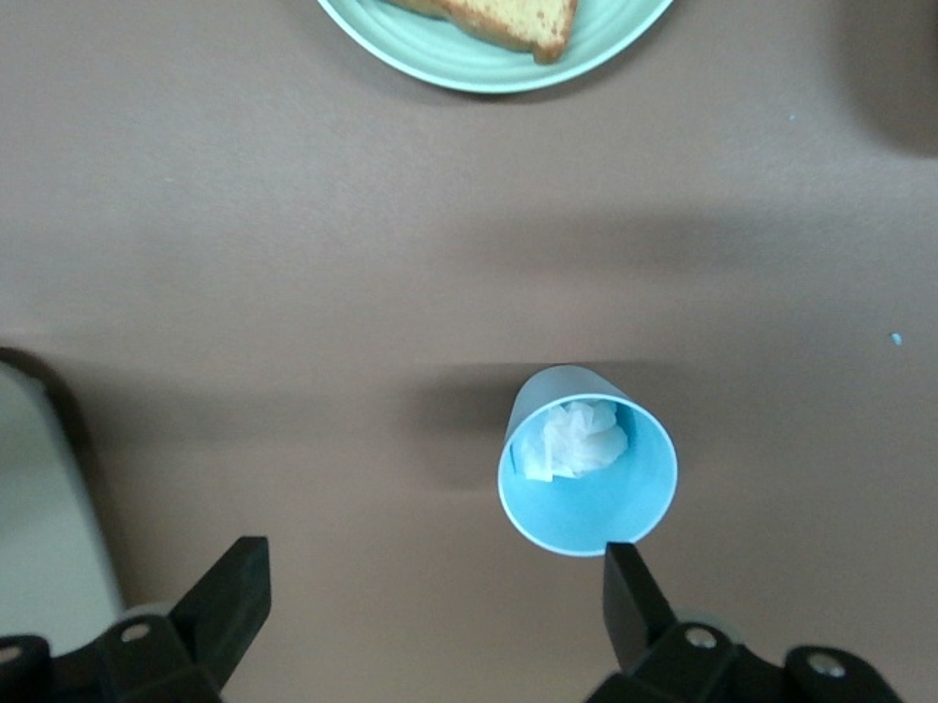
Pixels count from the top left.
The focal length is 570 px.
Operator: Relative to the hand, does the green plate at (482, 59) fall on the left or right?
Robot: right
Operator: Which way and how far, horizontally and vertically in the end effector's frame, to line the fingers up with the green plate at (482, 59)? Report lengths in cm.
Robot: right 1.4 cm, up 19.4 cm
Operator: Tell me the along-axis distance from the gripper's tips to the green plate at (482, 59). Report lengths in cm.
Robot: 12.0 cm
